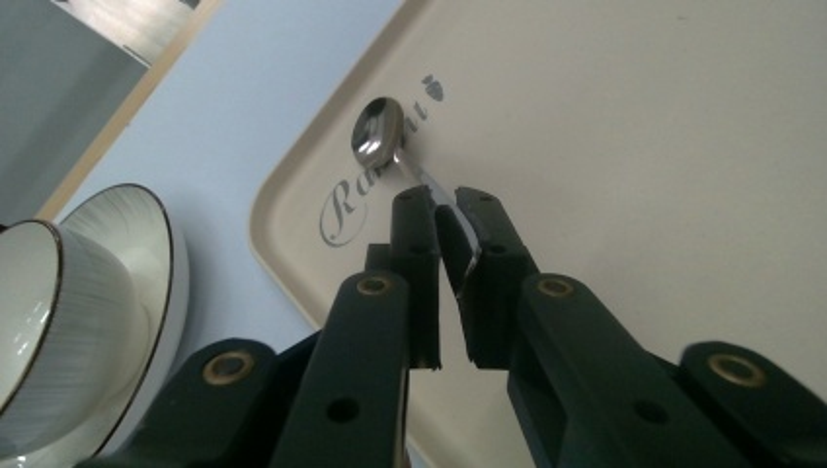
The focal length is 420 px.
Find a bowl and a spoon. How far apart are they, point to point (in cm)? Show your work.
Bowl: at (73, 330), depth ≈ 18.1 cm
Spoon: at (377, 141), depth ≈ 19.6 cm
Gap across the image ≈ 15.5 cm
Depth gap = 19.6 − 18.1 = 1.5 cm
Total distance = √(gap across the image² + depth gap²) = √(15.5² + 1.5²) = 15.6 cm
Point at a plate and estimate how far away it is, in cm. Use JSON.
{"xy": [121, 219], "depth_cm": 27.7}
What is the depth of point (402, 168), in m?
0.203
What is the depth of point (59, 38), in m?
1.309
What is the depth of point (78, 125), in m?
1.424
